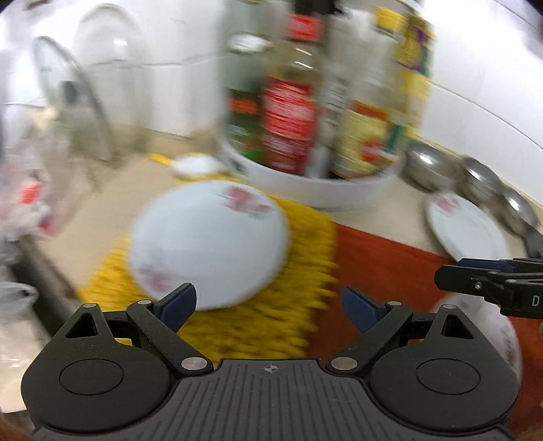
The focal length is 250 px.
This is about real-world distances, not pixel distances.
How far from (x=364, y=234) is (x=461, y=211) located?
21.6 centimetres

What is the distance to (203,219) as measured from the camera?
0.297 m

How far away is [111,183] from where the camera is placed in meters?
0.364

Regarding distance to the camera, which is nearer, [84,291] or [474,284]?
[474,284]

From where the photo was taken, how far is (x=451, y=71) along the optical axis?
322mm

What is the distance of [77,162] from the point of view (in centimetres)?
29.9

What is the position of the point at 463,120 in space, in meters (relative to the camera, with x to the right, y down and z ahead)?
(0.401, -0.226, 0.375)

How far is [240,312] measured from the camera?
0.729 feet

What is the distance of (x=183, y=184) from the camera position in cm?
34.2

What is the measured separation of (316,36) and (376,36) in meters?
0.064

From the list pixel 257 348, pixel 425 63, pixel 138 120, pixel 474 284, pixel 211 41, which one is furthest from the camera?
pixel 138 120

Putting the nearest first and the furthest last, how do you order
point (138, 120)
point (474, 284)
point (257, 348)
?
point (474, 284) < point (257, 348) < point (138, 120)

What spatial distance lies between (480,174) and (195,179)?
1.779ft

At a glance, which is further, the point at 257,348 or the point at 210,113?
the point at 210,113

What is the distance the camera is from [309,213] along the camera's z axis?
0.980 feet

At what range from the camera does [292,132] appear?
0.838 ft

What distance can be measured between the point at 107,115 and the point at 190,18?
8.07 inches

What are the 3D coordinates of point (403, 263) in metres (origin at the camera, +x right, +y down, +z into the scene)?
(0.165, 0.042, 0.281)

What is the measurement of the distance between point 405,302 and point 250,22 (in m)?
0.361

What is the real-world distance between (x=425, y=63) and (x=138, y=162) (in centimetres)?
47.6

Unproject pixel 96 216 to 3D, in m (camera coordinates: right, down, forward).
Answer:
(-0.260, -0.020, 0.314)

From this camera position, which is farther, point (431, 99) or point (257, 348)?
point (431, 99)

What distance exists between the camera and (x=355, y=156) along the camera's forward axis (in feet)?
0.909
